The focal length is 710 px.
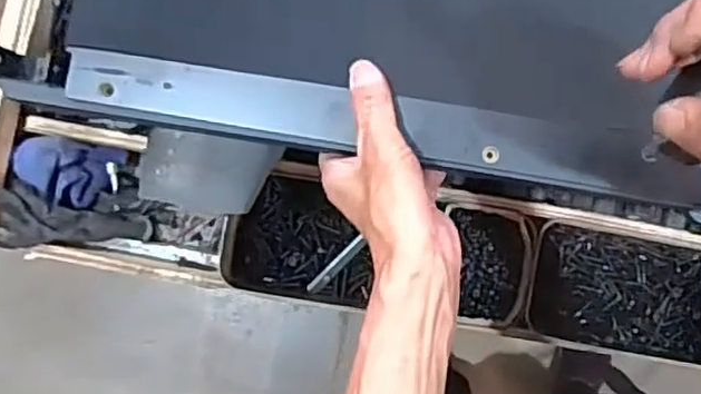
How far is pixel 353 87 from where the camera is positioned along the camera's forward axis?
46.5 cm

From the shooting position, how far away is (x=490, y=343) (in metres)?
1.30

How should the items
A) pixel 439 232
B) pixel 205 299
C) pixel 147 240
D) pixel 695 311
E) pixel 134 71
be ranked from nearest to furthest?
1. pixel 439 232
2. pixel 134 71
3. pixel 695 311
4. pixel 147 240
5. pixel 205 299

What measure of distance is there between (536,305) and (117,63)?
0.49 metres

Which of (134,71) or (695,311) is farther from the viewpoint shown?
(695,311)

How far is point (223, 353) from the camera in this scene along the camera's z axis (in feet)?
4.56

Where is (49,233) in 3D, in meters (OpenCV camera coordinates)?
(-0.306, 0.037, 0.804)

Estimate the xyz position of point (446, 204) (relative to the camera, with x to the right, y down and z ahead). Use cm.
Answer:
(10.3, 0.8, 73.7)

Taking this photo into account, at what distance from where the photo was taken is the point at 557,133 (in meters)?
0.47

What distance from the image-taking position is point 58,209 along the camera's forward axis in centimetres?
80.6

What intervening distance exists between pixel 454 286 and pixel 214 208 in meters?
0.20

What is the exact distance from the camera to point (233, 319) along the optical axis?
138.3 cm

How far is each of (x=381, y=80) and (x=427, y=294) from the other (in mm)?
144

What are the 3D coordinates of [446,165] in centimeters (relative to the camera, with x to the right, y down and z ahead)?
(6.6, -2.1, 47.2)

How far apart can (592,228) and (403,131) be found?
337mm

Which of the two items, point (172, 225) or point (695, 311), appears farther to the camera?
point (172, 225)

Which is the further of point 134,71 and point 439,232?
point 134,71

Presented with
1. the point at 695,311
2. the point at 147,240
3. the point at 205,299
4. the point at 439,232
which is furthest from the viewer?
the point at 205,299

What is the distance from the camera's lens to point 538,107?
543 millimetres

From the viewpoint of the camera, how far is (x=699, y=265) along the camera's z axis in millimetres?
731

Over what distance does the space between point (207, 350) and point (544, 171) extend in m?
1.05

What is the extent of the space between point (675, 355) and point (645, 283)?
8.4 cm

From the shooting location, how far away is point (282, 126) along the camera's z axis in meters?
0.48
